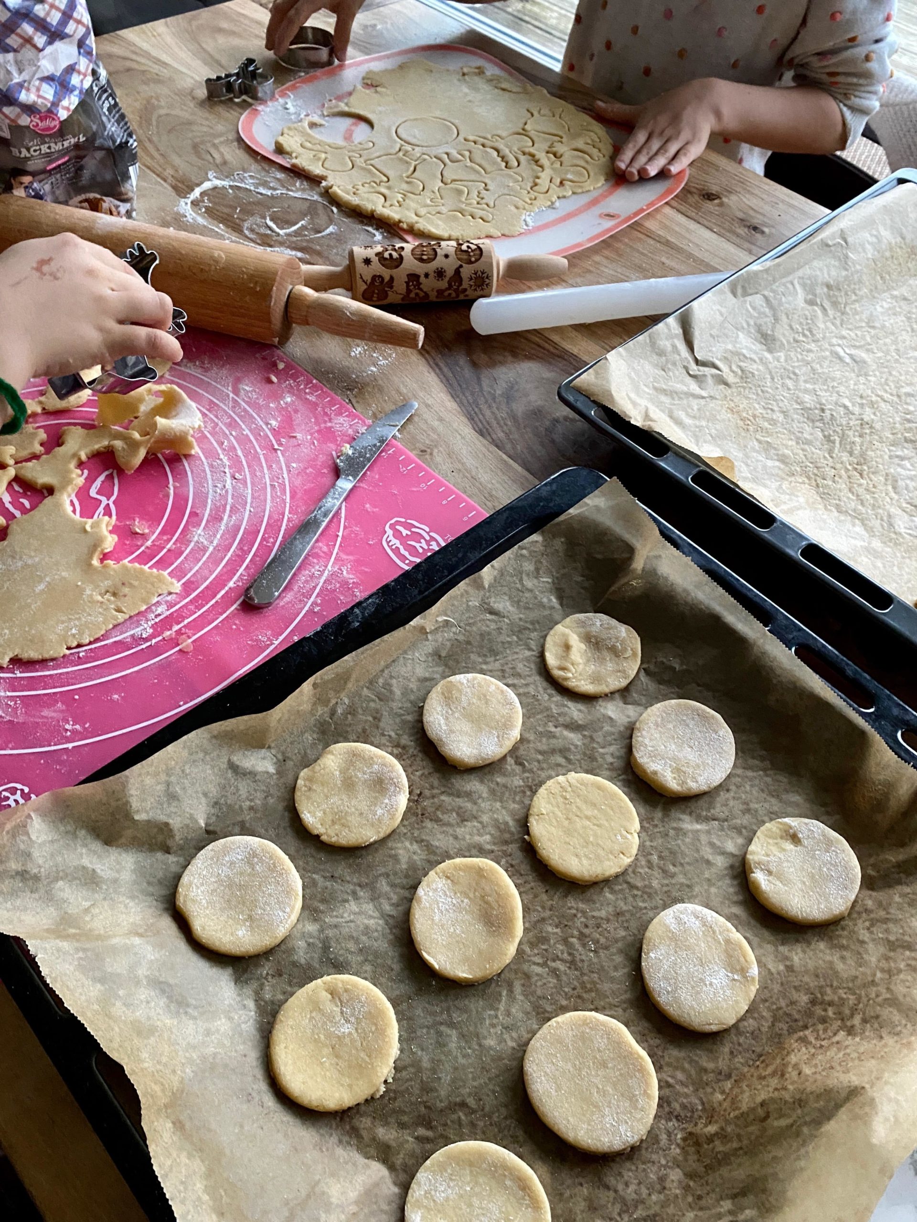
The actual length of the white and red silicone mat located at (x=543, y=227) is close to 35.8 cm.
The depth of the embossed rolling pin located at (x=429, y=273) is 98.8 cm.
From one end to the other, the embossed rolling pin located at (x=429, y=273) is roughly 21.4 cm.
The physical width of the embossed rolling pin located at (x=429, y=273) comes out to 5.0 cm.
From one end to the other, the metal cookie cutter located at (x=122, y=363) is roughly 10.9 cm.
The distance from the white and red silicone mat located at (x=543, y=227) to the metal palette knife located at (x=325, y=505) is 39.6 cm.
